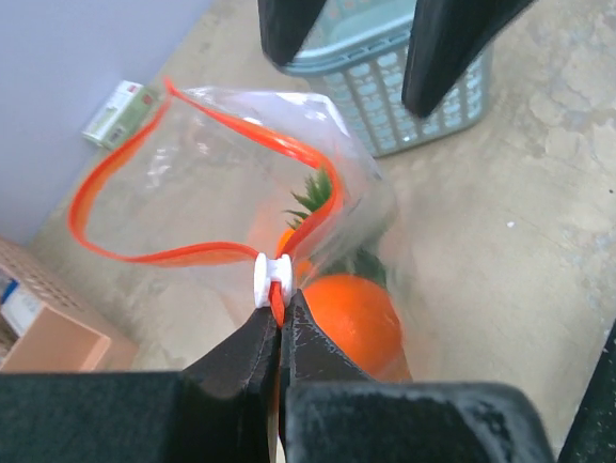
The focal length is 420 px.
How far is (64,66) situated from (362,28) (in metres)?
0.429

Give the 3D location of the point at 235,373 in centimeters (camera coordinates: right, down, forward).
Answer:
(-1.3, 2.6, 7.6)

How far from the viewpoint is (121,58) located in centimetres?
64.9

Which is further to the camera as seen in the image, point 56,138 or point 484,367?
point 56,138

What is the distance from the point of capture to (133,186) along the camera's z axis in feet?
1.936

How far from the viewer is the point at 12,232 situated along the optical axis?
0.619 m

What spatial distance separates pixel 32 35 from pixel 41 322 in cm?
39.2

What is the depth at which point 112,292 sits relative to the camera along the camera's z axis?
0.519m

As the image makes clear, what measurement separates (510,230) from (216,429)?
37.7 centimetres

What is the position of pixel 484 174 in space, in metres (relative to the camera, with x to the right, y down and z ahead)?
(0.171, -0.055, 0.400)

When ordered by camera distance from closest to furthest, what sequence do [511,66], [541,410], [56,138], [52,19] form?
[541,410]
[511,66]
[52,19]
[56,138]

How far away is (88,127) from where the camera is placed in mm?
636

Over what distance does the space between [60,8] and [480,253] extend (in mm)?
626

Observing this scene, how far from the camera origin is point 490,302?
1.154 ft

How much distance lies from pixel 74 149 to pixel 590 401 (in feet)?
2.346

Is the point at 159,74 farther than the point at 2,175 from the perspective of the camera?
Yes

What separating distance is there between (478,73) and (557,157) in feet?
0.367

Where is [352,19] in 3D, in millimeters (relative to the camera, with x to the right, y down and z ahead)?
(60, -282, 548)

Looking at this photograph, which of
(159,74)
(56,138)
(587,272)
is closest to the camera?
(587,272)

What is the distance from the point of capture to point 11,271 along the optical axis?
474mm

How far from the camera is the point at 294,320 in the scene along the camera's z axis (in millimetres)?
111

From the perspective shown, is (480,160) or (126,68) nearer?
(480,160)

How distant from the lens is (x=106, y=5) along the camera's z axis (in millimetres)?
607
